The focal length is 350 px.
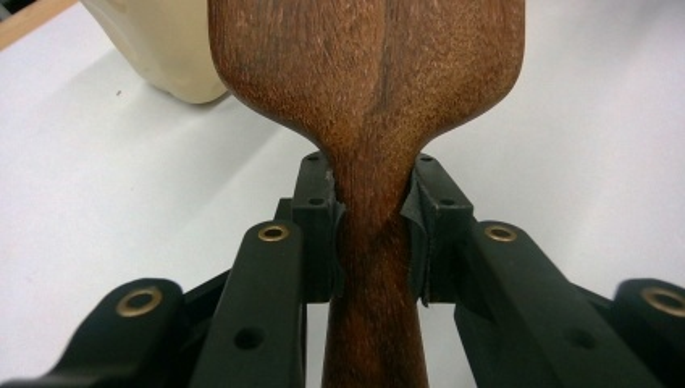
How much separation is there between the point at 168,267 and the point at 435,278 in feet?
0.505

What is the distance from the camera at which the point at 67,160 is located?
23.0 cm

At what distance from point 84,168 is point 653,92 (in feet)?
1.154

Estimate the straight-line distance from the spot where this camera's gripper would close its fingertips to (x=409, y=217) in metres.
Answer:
0.027

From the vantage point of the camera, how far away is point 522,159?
0.629 ft

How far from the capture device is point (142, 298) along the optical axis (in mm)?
61

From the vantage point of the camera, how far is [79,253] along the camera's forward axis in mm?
193

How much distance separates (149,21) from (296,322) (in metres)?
0.190

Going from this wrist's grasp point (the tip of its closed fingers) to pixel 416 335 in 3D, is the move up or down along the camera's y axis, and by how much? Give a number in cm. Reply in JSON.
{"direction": "down", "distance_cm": 3.1}

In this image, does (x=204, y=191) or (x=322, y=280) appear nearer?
(x=322, y=280)

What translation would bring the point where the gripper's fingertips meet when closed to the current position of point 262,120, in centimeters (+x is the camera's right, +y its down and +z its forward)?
(-6.2, -5.0, 11.6)

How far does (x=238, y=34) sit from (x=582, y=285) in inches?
6.70

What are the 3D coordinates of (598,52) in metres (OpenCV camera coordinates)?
(0.166, -0.092, 0.225)

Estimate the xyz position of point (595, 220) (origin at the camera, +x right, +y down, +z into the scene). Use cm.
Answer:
(12.3, 1.3, 17.0)

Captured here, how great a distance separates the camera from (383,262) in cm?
8.7

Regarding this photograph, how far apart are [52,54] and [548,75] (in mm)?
384

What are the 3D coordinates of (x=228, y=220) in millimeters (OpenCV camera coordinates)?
(-63, 14, 193)

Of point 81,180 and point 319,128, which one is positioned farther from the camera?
point 81,180

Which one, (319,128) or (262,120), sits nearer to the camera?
(319,128)

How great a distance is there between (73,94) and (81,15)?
0.360 feet

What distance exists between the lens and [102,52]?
0.941 ft

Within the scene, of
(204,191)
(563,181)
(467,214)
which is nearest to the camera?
(467,214)

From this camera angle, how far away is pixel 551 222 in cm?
17.2

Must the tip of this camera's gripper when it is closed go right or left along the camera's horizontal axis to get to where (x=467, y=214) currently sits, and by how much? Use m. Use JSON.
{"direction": "right", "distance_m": 0.017}

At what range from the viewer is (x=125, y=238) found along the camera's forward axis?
194mm

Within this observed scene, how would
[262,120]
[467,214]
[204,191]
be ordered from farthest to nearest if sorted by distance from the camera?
[262,120] → [204,191] → [467,214]

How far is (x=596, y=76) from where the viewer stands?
0.706 feet
